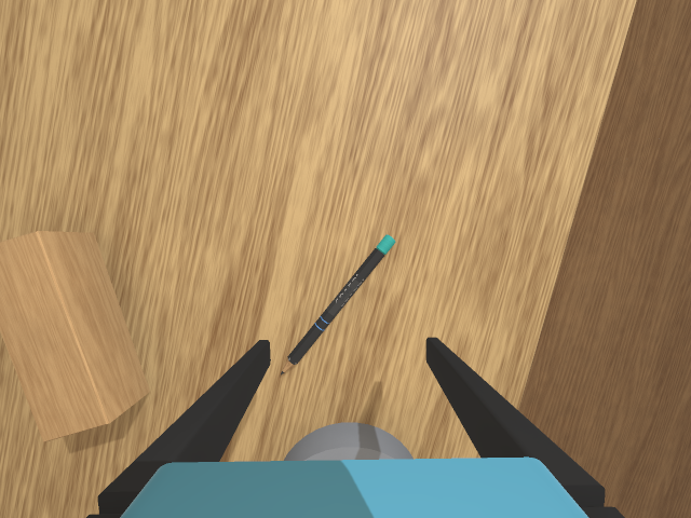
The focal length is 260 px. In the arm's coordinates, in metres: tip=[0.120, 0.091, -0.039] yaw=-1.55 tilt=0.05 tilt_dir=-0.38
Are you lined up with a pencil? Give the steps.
Pencil: pixel (339, 302)
Where the gripper would land: (346, 320)
Gap right in the image: about -0.005 m
Gap up in the image: about 0.016 m
Image right, in the arm's axes = (cos(yaw), sin(yaw)) = (cos(-1.55), sin(-1.55)) = (0.021, -1.000)
Image up, in the arm's axes = (-sin(yaw), cos(yaw)) = (1.000, 0.021)
Move = gap right * image right + gap up * image up = -0.005 * (0.021, -1.000) + 0.016 * (1.000, 0.021) = (0.016, 0.005) m
Target = tip + move = (0.120, 0.091) + (0.016, 0.005) = (0.136, 0.096) m
Length of the move = sqrt(0.016^2 + 0.005^2) = 0.017 m
Lined up (within 0.02 m)? 0.017 < 0.02, so yes
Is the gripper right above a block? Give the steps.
Block: pixel (66, 332)
Where the gripper would land: (346, 320)
Gap right in the image: about -0.167 m
Gap up in the image: about 0.007 m (measured in the arm's xy plane; from this camera angle, the point appears below the landing spot)
Image right, in the arm's axes = (cos(yaw), sin(yaw)) = (cos(-1.55), sin(-1.55)) = (0.021, -1.000)
Image up, in the arm's axes = (-sin(yaw), cos(yaw)) = (1.000, 0.021)
Move = gap right * image right + gap up * image up = -0.167 * (0.021, -1.000) + 0.007 * (1.000, 0.021) = (0.003, 0.167) m
Target = tip + move = (0.120, 0.091) + (0.003, 0.167) = (0.123, 0.258) m
Length of the move = sqrt(0.003^2 + 0.167^2) = 0.167 m
Lined up (within 0.02 m)? 0.167 >= 0.02, so no
